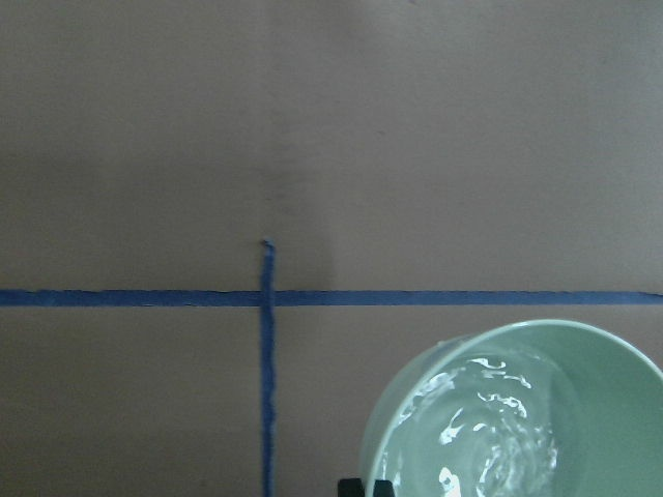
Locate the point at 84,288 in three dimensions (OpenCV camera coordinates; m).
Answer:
(-0.147, 0.022, 0.285)

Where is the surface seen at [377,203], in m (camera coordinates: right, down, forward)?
(0.031, -0.032, 0.322)

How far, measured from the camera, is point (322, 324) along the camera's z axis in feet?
1.032

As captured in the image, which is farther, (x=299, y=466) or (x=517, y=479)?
(x=299, y=466)

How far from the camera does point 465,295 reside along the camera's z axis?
1.099 feet

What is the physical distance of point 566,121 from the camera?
350 mm

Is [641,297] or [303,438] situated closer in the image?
[303,438]

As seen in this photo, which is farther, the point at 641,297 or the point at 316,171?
the point at 641,297

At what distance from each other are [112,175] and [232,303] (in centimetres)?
10.6

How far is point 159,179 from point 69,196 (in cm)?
5.1

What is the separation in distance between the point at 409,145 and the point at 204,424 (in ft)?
0.735

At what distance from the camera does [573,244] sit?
35.2 cm

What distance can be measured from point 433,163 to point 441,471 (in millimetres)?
199

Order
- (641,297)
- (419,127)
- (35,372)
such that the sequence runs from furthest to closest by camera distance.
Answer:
(641,297), (419,127), (35,372)

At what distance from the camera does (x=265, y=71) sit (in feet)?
1.008

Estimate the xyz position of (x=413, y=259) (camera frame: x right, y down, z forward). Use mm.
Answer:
(56, 5, 327)

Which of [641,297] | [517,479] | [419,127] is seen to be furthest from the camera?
[641,297]

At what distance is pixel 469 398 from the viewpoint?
21.0 centimetres

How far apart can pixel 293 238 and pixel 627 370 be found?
7.62 inches

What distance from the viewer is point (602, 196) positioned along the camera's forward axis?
1.171 feet

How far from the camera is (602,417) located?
201mm

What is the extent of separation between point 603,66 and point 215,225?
30.4cm

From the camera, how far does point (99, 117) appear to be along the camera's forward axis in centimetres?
28.7
